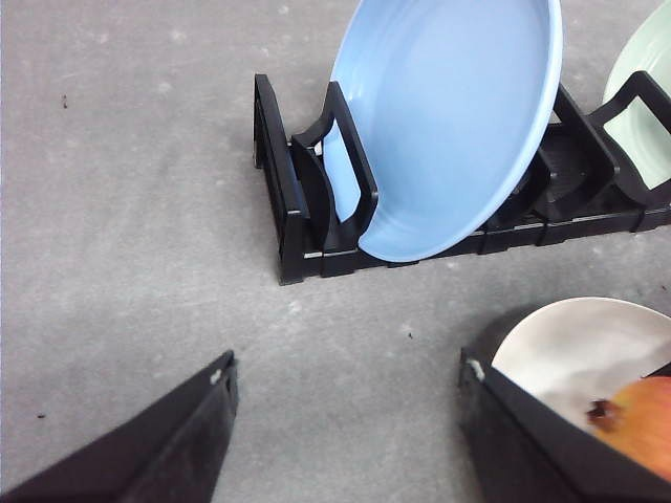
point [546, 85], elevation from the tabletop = 16.5 centimetres
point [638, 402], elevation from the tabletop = 7.2 centimetres
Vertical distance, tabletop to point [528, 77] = 15.6 centimetres
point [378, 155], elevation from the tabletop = 4.2 centimetres
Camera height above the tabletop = 29.0 centimetres
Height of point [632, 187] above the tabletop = 2.6 centimetres
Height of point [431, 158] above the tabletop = 7.8 centimetres
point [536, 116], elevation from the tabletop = 15.4 centimetres
